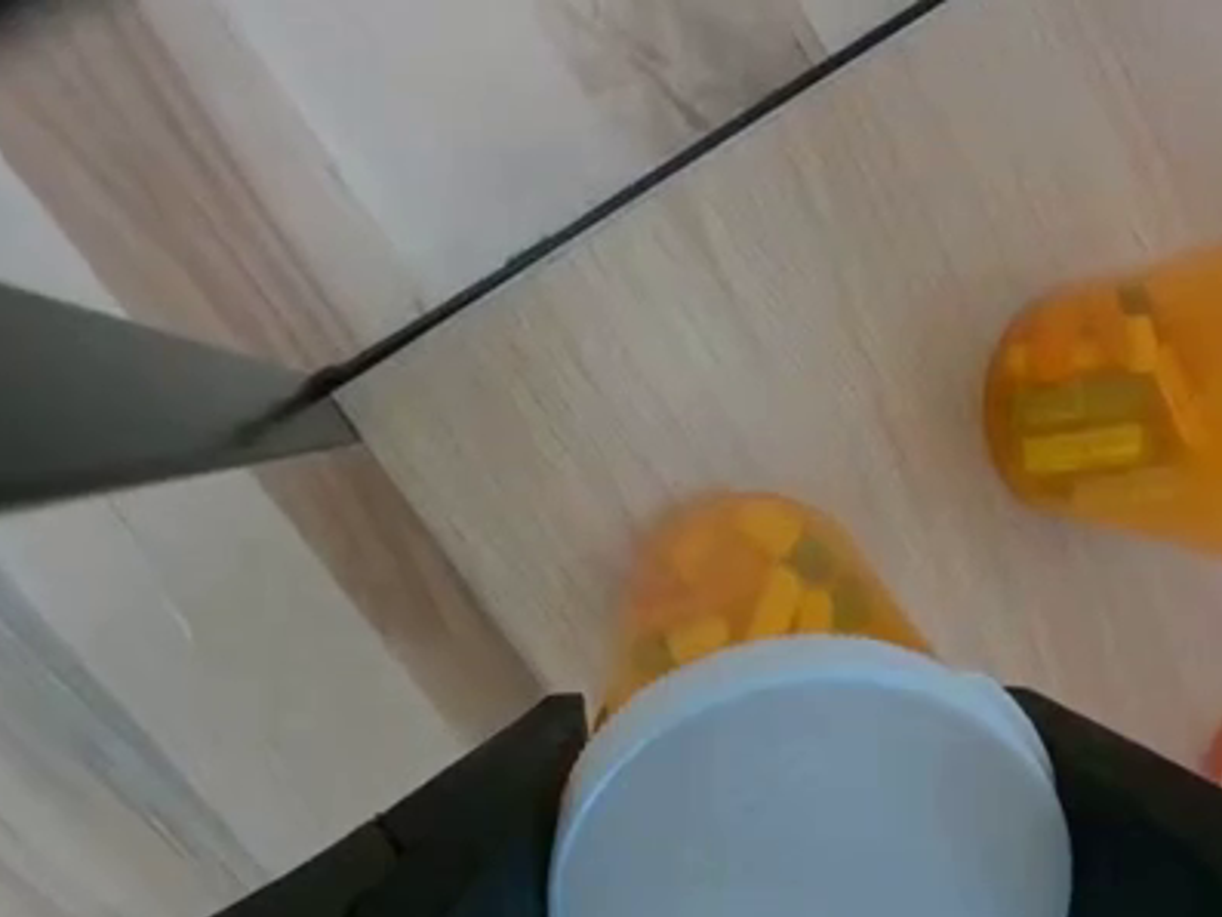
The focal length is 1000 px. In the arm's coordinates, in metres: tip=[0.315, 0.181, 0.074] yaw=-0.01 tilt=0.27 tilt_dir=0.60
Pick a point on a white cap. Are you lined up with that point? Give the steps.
White cap: pixel (811, 872)
Going straight down, the gripper lands at: (781, 737)
Error right in the image ≈ -0.008 m (as if seen from straight overhead; perspective puts the point's pixel right of the landing spot)
Error up in the image ≈ 0.002 m
Image right, in the arm's axes = (cos(yaw), sin(yaw)) = (cos(-0.01), sin(-0.01)) = (1.000, -0.010)
Image up, in the arm's axes = (-sin(yaw), cos(yaw)) = (0.010, 1.000)
Move = error right × image right + error up × image up = -0.008 × (1.000, -0.010) + 0.002 × (0.010, 1.000) = (-0.008, 0.002) m
Target = tip + move = (0.315, 0.181) + (-0.008, 0.002) = (0.307, 0.183) m
Length of the move = √((-0.008)² + 0.002²) = 0.008 m
Lined up (within 0.02 m)? 0.008 < 0.02, so yes
